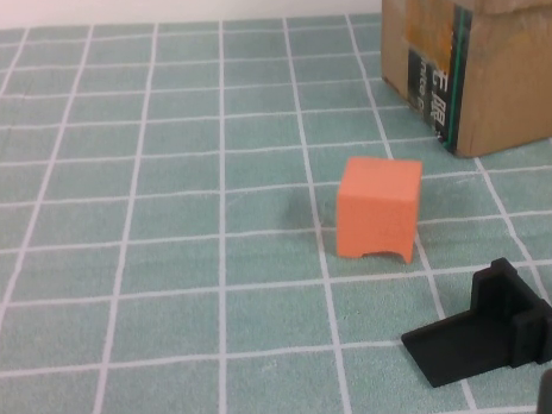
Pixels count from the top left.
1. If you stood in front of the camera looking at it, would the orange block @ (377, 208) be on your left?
yes
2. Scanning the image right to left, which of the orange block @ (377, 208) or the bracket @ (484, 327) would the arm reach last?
the orange block
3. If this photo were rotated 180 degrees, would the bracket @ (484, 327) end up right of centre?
no
